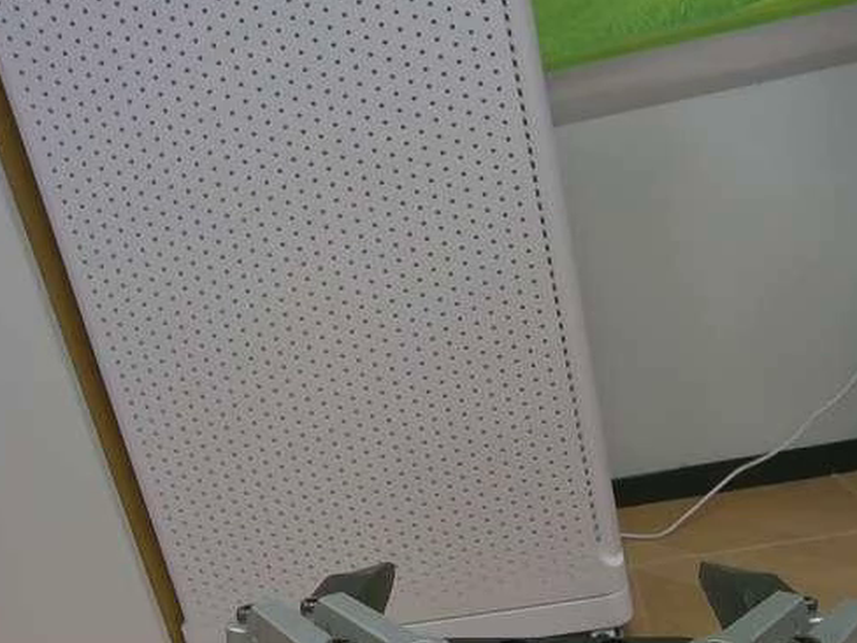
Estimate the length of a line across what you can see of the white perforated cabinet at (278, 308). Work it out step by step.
Physical size ≈ 54.0 cm
Opposite edges: (91, 340), (571, 260)
Size in the image = √((571 − 91)² + (340 − 260)²) = 487 px
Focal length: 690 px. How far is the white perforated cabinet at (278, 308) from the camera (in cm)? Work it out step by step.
Distance = focal length × physical size / size in the image = 690 × 54.0 / 487 = 76.5 cm
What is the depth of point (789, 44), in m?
1.09
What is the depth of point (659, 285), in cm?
119.9
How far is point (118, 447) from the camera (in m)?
0.81
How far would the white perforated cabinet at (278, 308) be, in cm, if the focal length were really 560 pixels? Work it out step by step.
Distance = focal length × physical size / size in the image = 560 × 54.0 / 487 = 62.1 cm
